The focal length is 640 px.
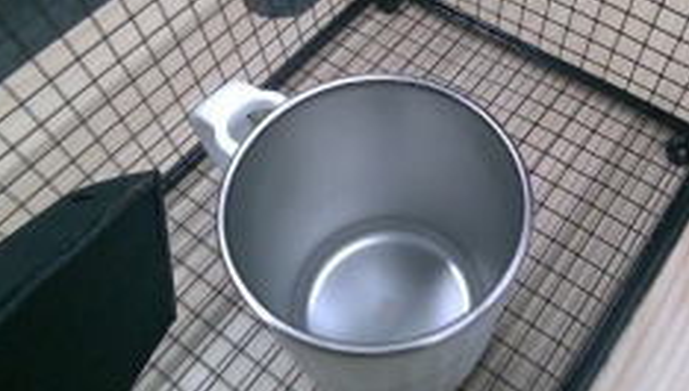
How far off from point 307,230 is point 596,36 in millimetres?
194

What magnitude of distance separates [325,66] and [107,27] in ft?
0.436

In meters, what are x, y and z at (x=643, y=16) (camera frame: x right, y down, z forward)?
(0.170, -0.102, 0.339)

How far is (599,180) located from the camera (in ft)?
0.967

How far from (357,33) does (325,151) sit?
0.143 m

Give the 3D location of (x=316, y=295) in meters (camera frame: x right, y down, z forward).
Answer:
(-0.011, 0.042, 0.277)

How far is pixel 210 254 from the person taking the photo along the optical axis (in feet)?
0.992

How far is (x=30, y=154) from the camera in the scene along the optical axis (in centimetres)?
34.3

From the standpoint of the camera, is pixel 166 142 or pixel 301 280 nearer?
pixel 301 280

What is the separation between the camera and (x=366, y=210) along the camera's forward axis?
0.274 meters

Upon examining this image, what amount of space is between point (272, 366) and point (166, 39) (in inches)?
8.02

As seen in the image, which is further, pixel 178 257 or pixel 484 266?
pixel 178 257

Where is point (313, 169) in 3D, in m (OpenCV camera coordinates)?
(-0.011, -0.010, 0.244)

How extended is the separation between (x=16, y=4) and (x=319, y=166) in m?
1.298

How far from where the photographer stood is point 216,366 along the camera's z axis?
10.87 inches

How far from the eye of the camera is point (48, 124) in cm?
35.2

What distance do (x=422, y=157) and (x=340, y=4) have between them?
0.540ft

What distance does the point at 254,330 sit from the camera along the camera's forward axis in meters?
0.282

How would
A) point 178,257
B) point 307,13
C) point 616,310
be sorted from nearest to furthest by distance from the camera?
point 616,310 < point 178,257 < point 307,13

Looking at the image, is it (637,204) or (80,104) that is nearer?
(637,204)

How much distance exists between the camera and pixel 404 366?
171 millimetres

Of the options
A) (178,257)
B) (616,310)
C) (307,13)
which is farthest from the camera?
(307,13)

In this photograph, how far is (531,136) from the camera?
0.313 meters
